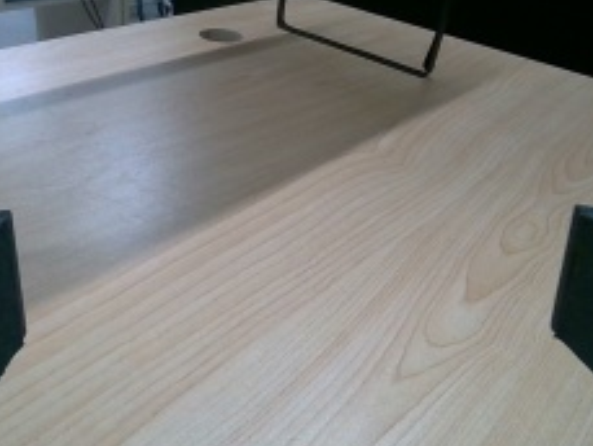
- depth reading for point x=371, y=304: 12.4 inches
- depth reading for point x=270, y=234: 13.9 inches
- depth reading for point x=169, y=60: 22.7 inches
